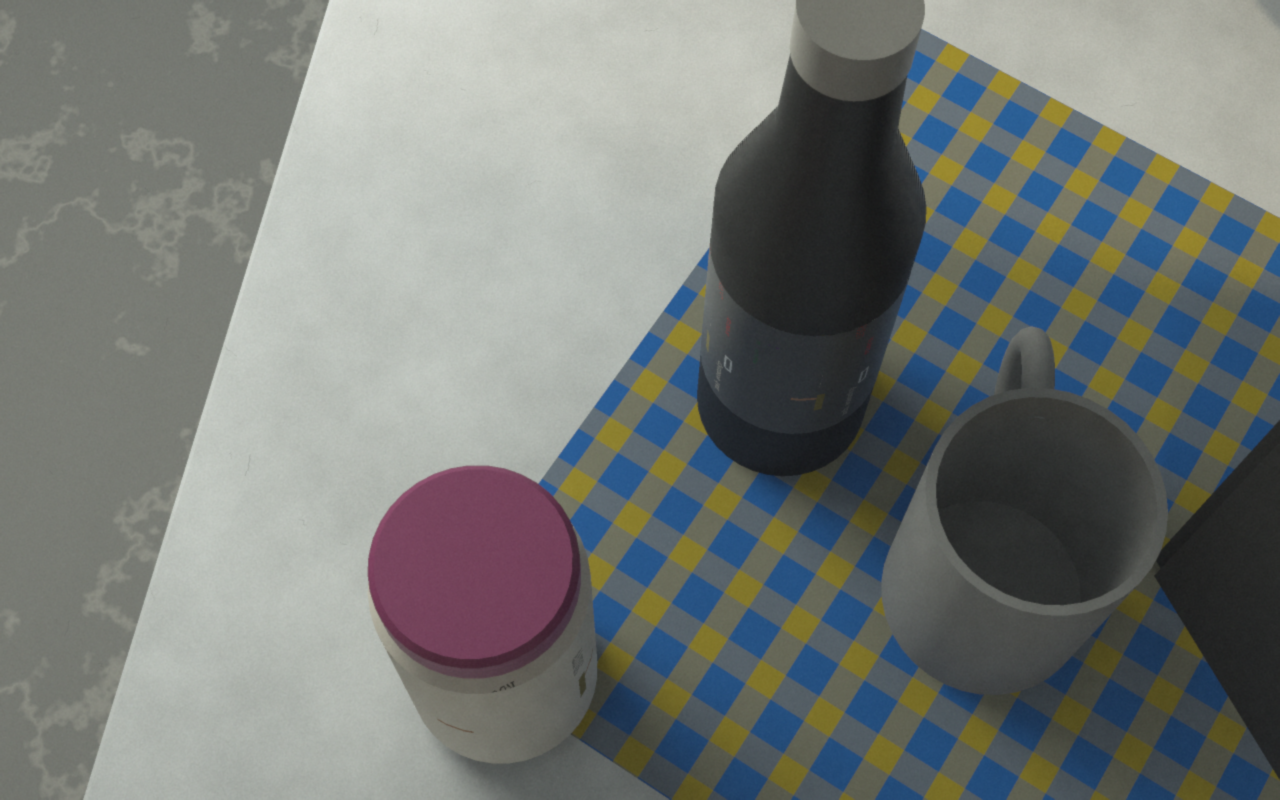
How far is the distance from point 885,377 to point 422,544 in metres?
0.217

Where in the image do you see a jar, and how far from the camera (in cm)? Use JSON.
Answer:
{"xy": [486, 611], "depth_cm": 45.2}

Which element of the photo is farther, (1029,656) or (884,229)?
(1029,656)

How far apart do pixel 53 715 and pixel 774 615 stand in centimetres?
90.1

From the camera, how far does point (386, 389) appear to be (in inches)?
24.04

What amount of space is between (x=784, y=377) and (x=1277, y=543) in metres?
0.151

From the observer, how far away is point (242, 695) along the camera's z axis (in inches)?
22.33

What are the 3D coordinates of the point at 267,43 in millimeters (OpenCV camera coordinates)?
(-338, -323, 1553)

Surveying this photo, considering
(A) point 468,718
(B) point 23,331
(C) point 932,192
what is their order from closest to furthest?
(A) point 468,718
(C) point 932,192
(B) point 23,331

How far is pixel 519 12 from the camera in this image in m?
0.674

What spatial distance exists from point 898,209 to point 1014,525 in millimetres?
170

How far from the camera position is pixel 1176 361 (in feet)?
2.020

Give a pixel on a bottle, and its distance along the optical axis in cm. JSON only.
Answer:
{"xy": [813, 243], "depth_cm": 45.6}

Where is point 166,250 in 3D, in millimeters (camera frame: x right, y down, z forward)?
(-406, -128, 1470)

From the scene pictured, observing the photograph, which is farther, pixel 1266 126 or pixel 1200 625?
pixel 1266 126

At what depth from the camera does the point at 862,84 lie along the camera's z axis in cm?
40.0

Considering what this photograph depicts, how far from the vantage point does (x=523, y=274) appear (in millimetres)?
629

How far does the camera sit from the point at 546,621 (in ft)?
1.481

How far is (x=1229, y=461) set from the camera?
601 millimetres
